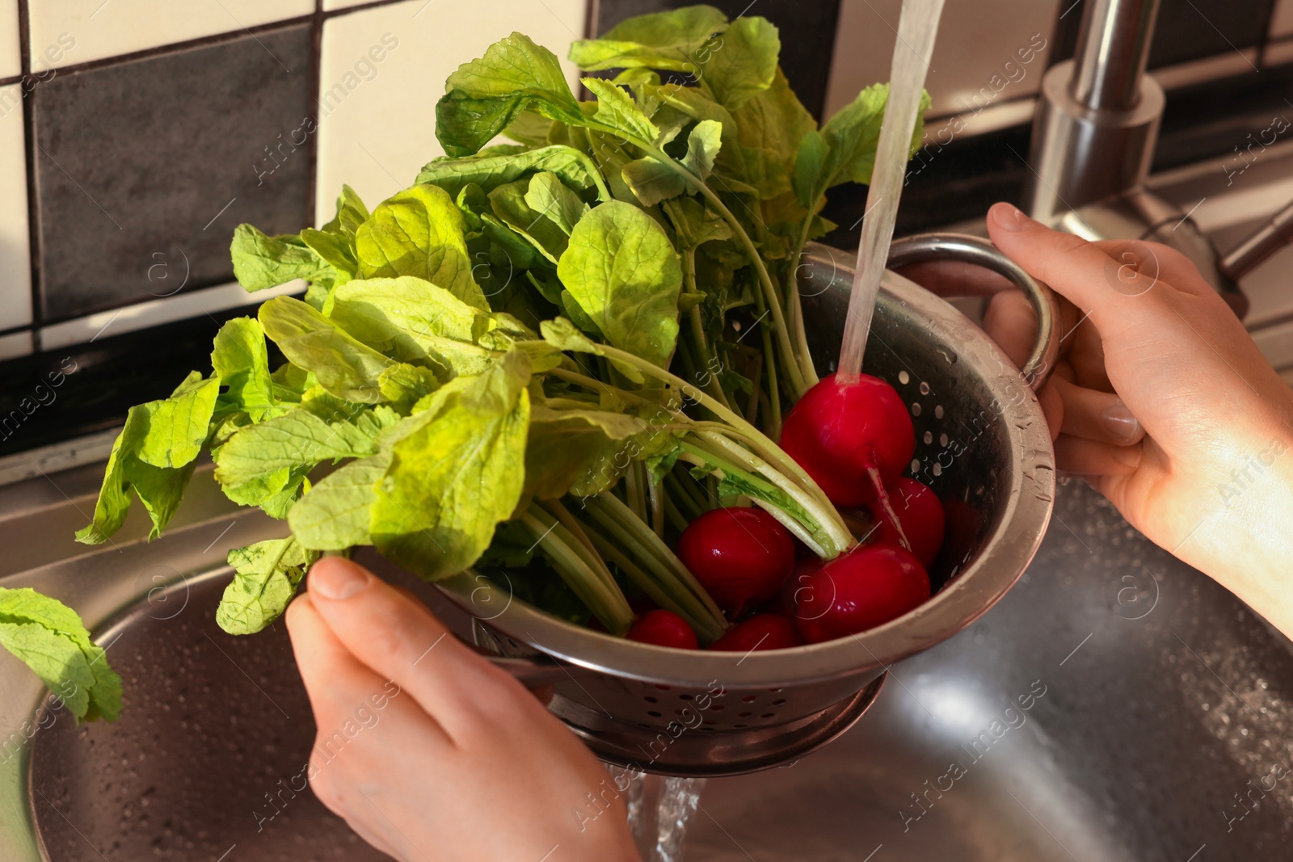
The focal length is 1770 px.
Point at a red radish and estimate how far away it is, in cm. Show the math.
Position in the image: (850, 437)
Edge pixels: (786, 415), (911, 458)
Apparent span = √((911 − 786)² + (458 − 415)²) = 132 px
Physical span ≈ 4.5 cm
Distance = focal length × physical span / apparent span = 1770 × 4.5 / 132 = 60.3 cm
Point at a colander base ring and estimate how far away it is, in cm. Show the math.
Position in the image: (711, 746)
Edge pixels: (585, 743), (869, 707)
Apparent span = √((869 − 585)² + (743 − 707)²) = 286 px
Physical span ≈ 9.9 cm
Distance = focal length × physical span / apparent span = 1770 × 9.9 / 286 = 61.3 cm
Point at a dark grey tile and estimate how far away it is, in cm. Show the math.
Position in the image: (168, 167)
Edge pixels: (39, 267), (308, 58)
Apparent span = √((308 − 39)² + (267 − 58)²) = 341 px
Physical span ≈ 13.2 cm
Distance = focal length × physical span / apparent span = 1770 × 13.2 / 341 = 68.5 cm
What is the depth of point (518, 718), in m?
0.53
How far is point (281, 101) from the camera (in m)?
0.69
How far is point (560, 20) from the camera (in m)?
0.74
